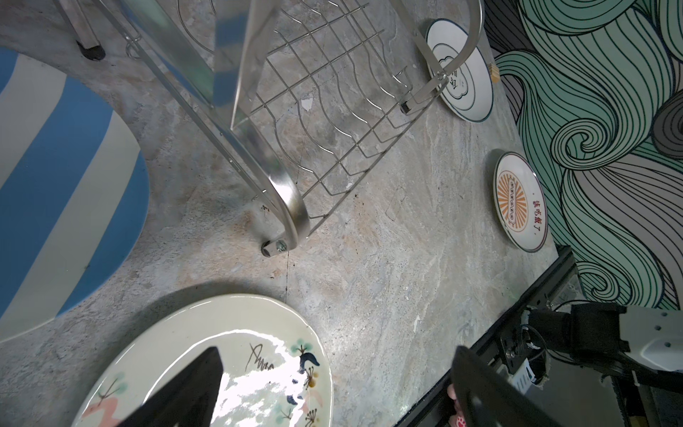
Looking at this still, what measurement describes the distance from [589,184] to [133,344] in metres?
0.864

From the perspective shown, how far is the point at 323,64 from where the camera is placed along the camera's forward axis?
334 mm

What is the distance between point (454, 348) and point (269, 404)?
28.0 cm

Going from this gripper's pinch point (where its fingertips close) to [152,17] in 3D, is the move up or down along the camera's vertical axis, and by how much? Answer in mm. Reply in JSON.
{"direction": "up", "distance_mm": 131}

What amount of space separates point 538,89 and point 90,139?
845 mm

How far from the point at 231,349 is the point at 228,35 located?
230 mm

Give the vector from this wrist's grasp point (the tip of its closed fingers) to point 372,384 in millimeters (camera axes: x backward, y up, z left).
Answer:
(-196, -136, -44)

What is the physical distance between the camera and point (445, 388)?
342 mm

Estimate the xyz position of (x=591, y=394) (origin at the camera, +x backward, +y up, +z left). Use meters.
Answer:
(-0.544, -0.370, -0.579)

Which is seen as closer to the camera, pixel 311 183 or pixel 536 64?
pixel 311 183

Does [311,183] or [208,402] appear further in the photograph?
[311,183]

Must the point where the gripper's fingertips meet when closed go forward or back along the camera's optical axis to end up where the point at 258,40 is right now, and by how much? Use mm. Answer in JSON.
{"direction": "back", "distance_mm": 20}

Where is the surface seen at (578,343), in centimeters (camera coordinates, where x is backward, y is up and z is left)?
(-35.2, -17.1, -35.6)

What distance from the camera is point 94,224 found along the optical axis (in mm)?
191

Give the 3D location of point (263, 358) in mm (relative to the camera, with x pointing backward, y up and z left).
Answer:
(-232, -126, 71)

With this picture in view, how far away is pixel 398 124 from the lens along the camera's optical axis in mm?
386

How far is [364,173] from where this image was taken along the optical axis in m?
0.328

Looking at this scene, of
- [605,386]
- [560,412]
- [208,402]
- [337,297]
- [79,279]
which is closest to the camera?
[208,402]

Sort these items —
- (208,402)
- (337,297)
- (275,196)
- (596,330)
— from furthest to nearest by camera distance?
(596,330)
(337,297)
(275,196)
(208,402)

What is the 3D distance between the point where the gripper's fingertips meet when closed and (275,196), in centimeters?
7.5

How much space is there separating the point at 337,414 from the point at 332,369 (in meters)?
0.044

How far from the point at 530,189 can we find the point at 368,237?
46.5 centimetres

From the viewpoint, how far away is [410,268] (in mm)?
350

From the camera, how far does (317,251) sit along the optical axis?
0.284m

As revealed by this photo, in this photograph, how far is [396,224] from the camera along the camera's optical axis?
0.351 metres

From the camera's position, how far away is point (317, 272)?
28.0 centimetres
